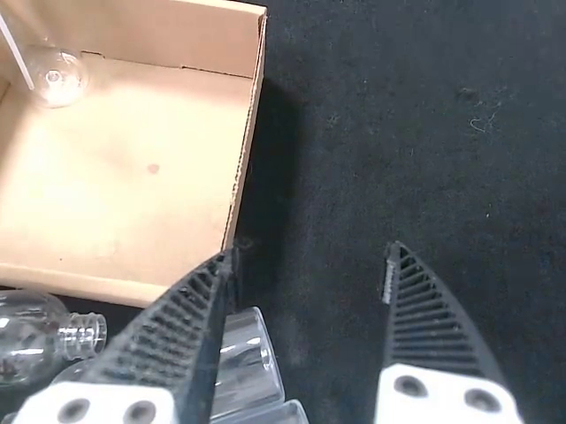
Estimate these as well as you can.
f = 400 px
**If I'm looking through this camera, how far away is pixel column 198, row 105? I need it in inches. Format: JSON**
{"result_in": 9.6}

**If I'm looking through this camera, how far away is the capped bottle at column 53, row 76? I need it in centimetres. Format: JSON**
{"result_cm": 24.3}

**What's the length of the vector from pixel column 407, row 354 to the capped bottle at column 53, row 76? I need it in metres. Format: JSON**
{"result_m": 0.251}

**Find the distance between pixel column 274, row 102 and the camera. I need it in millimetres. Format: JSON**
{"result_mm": 248}

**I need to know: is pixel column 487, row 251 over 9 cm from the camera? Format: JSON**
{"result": true}

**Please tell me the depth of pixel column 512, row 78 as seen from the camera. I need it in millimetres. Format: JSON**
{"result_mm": 257}

